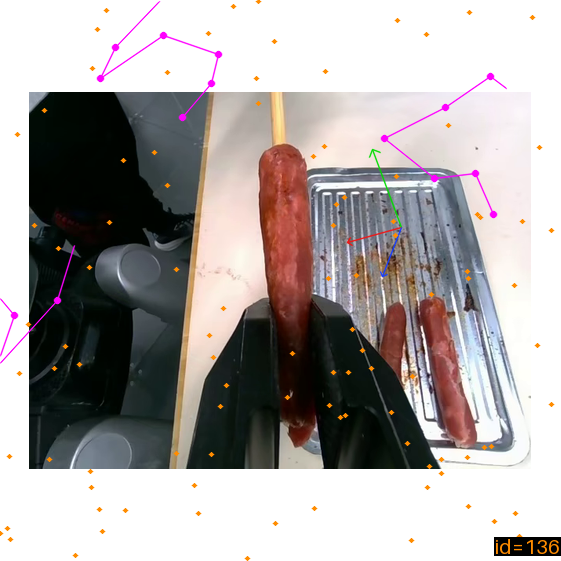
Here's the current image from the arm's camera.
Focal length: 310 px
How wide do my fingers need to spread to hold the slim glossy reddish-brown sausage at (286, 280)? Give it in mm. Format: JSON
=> {"estimate_mm": 12}
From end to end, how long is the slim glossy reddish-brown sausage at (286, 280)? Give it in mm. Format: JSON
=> {"estimate_mm": 94}
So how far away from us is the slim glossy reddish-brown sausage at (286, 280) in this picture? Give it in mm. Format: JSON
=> {"estimate_mm": 87}
